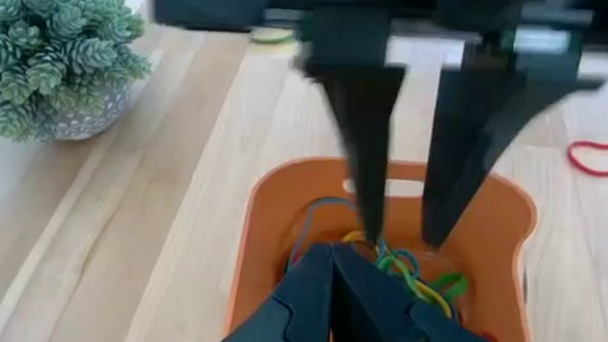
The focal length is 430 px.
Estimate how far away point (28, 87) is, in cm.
26.5
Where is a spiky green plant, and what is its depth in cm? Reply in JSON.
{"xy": [29, 29], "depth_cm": 26.4}
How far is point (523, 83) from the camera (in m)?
0.131
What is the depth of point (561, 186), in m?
0.306
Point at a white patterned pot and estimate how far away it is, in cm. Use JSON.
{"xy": [79, 125], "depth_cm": 33.2}
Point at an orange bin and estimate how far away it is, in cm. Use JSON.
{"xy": [479, 250], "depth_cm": 24.8}
